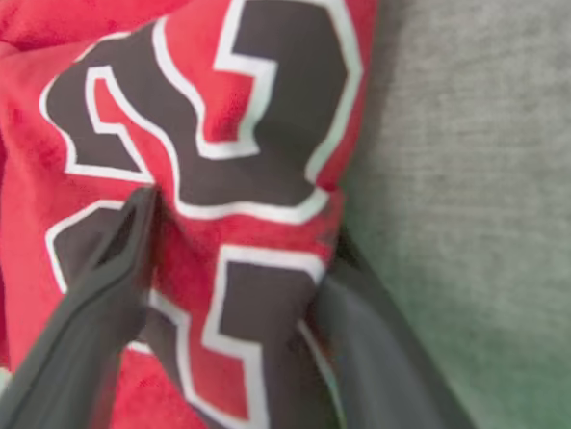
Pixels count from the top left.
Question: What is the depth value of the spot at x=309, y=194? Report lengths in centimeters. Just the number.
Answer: 8.0

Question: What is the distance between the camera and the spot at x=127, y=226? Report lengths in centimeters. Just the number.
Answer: 9.3

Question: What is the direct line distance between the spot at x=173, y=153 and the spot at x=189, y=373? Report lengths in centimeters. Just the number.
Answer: 4.2

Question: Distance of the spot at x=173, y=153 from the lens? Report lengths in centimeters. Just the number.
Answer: 9.0

